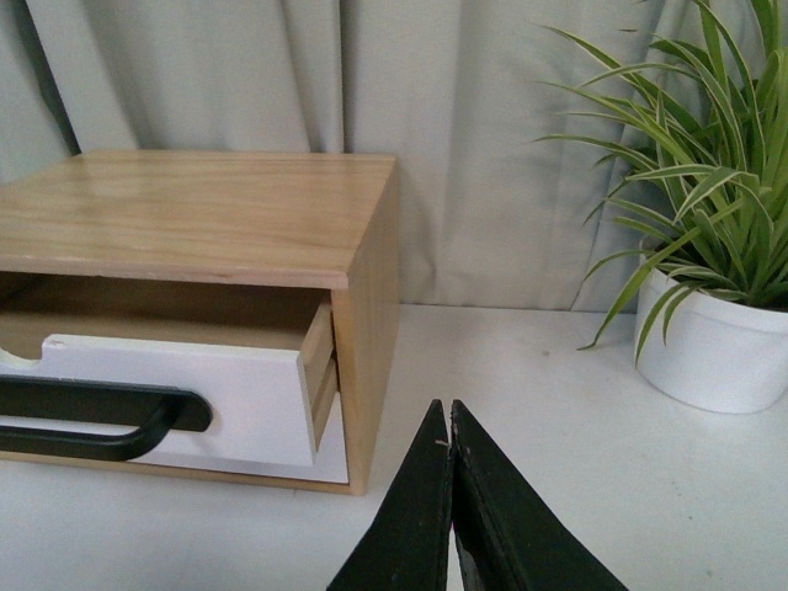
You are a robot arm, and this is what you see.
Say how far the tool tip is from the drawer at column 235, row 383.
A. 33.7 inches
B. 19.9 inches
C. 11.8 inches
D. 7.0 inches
D
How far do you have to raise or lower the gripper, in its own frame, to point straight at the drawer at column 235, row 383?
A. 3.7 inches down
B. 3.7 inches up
A
